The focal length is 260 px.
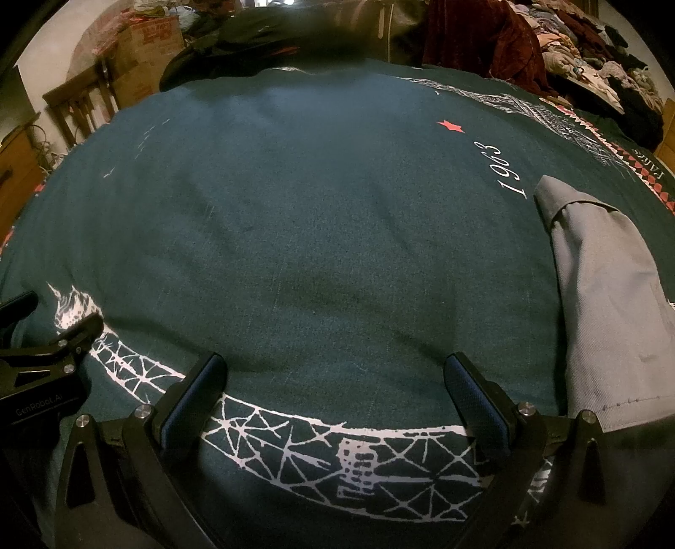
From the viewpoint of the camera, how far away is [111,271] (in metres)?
0.112

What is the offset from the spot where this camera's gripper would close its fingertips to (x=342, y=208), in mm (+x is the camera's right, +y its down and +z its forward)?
(3, -75, 3)

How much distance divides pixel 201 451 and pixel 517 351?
0.447 feet

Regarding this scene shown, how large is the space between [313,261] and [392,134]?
0.147m

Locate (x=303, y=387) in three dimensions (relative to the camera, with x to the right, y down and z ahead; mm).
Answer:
(-11, 38, 89)

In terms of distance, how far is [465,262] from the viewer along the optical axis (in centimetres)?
11.1

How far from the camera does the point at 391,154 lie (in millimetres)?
166

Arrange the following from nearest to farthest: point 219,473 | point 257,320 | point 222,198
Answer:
1. point 219,473
2. point 257,320
3. point 222,198

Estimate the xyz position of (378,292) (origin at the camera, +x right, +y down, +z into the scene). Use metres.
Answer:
(0.018, 0.004, 0.105)

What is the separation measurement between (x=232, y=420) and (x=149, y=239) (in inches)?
4.57

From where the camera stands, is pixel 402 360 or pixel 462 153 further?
pixel 462 153

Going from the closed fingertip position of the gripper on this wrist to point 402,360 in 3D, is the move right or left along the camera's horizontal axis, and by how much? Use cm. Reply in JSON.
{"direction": "right", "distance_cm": 2.5}

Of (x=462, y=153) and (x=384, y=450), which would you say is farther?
(x=462, y=153)

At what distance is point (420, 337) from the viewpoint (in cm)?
9.8

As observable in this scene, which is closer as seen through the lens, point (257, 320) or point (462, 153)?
point (257, 320)

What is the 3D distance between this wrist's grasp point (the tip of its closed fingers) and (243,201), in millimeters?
100

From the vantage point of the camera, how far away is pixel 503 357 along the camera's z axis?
0.091 meters

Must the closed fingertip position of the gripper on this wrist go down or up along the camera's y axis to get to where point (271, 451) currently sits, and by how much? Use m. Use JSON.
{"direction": "down", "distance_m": 0.022}

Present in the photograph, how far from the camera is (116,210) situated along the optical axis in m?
0.144

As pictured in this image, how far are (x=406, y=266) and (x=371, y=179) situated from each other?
0.220 feet

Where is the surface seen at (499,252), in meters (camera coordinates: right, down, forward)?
(0.086, -0.015, 0.114)

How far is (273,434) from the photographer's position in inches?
3.11

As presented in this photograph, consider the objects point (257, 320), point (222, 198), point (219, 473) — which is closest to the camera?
point (219, 473)

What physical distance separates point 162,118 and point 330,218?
0.336 metres

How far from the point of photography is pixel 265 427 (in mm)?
81

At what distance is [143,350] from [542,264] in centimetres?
21.2

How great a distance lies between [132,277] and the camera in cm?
11.2
